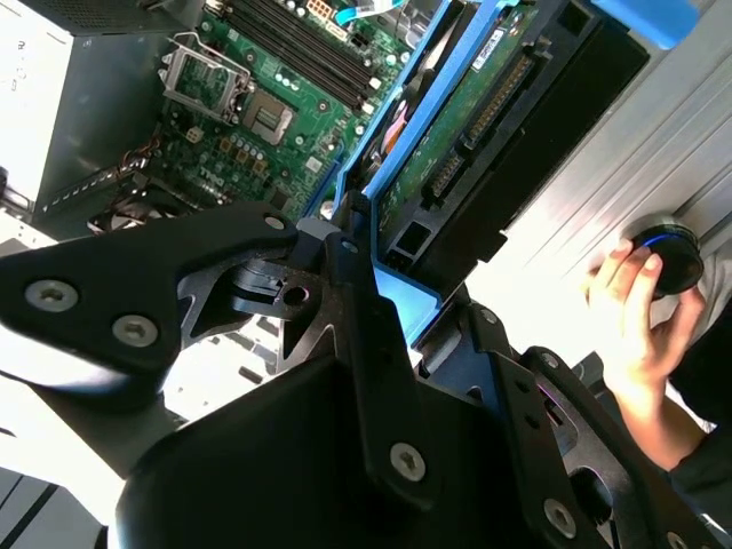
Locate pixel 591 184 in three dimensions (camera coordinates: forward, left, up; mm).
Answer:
(424, -215, 83)

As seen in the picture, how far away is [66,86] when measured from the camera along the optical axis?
0.287m

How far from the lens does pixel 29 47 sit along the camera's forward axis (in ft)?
0.900

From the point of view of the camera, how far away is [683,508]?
8.8 cm

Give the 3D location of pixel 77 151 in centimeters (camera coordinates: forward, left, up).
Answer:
(34.0, 21.8, 9.2)

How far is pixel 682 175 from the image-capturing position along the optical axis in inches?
16.06

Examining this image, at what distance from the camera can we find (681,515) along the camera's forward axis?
8.6 cm

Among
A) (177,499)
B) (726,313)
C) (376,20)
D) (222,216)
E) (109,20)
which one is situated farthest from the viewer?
(726,313)

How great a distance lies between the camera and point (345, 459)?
0.067 m

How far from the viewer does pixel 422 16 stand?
364mm

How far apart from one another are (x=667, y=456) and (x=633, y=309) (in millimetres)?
298

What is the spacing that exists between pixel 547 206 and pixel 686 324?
16.9 cm

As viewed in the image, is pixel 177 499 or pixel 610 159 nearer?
pixel 177 499

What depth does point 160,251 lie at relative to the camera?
85 millimetres

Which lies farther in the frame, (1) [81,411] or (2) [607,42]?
(2) [607,42]

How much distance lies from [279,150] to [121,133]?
0.135 meters

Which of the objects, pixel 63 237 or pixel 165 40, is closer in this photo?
pixel 63 237

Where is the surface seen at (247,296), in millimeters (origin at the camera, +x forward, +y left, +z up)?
(109, 28, -6)

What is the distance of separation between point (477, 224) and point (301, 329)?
5.5 cm

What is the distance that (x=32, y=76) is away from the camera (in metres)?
0.283

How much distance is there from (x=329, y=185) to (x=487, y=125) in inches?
13.24

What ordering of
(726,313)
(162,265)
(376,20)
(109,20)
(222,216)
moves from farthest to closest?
(726,313) > (376,20) > (109,20) > (222,216) > (162,265)
